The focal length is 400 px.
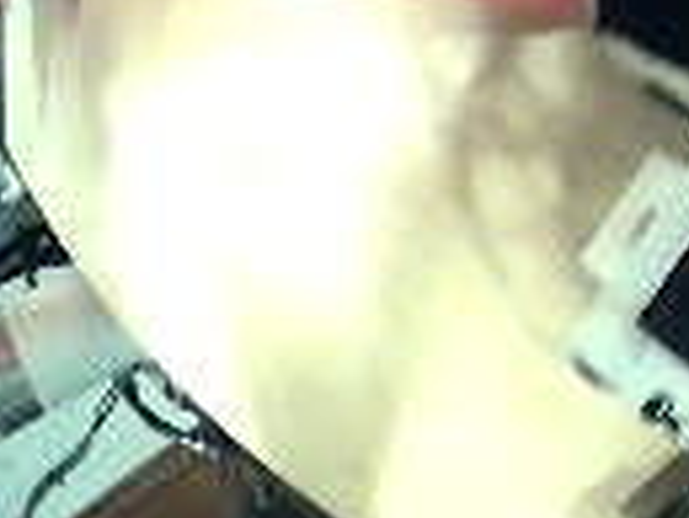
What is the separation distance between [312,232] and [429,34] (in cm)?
5.6

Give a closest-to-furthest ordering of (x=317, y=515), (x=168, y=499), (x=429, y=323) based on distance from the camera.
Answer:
(x=429, y=323) → (x=317, y=515) → (x=168, y=499)

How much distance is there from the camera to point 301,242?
111mm

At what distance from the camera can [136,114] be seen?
0.528 feet

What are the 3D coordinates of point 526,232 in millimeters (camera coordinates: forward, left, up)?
(67, -32, 5)

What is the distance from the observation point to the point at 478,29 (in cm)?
6.1

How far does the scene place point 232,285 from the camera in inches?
5.69

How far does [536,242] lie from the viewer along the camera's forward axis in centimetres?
6.6

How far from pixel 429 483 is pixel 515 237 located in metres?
0.086

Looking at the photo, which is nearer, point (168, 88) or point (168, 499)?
point (168, 88)

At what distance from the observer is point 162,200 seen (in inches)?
6.41

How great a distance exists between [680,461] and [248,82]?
0.454 feet

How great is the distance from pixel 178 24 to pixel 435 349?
0.128 metres

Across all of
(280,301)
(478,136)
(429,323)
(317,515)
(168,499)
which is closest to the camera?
(478,136)

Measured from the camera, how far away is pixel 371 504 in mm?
143

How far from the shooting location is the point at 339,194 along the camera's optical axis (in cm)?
9.6

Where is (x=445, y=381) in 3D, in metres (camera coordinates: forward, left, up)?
(0.093, -0.023, -0.030)

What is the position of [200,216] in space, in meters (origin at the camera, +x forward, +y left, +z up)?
(0.144, 0.051, 0.014)

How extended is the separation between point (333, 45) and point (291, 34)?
1.5 cm

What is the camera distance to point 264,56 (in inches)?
3.90

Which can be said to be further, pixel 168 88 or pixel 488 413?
pixel 168 88

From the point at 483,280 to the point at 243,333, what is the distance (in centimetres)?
10.2

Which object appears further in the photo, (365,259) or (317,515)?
(317,515)
